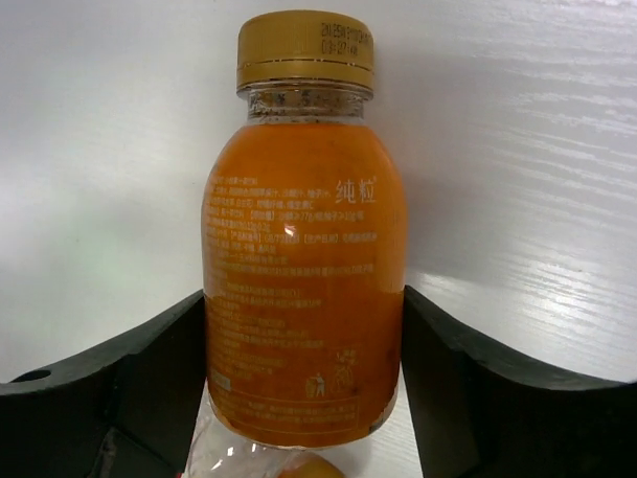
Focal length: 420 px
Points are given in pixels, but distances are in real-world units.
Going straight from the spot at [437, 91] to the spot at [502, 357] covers 9 centimeters.
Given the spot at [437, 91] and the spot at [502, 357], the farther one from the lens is the spot at [437, 91].
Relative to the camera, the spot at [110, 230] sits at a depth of 21 centimeters.
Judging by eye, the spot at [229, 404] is 11 centimeters from the camera.
